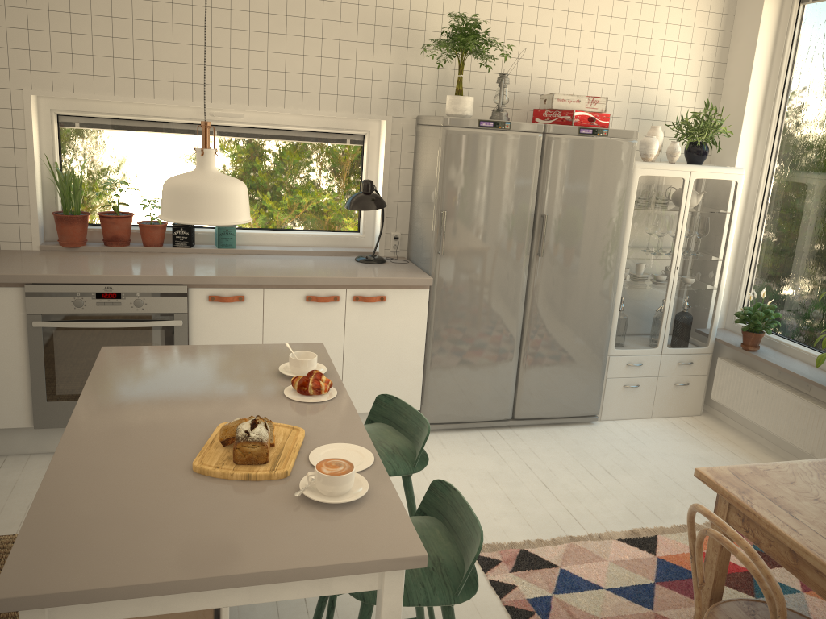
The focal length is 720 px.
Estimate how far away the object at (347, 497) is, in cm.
166.6
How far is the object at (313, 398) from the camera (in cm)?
225.7
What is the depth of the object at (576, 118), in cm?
409.0
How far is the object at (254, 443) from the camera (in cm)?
176.0
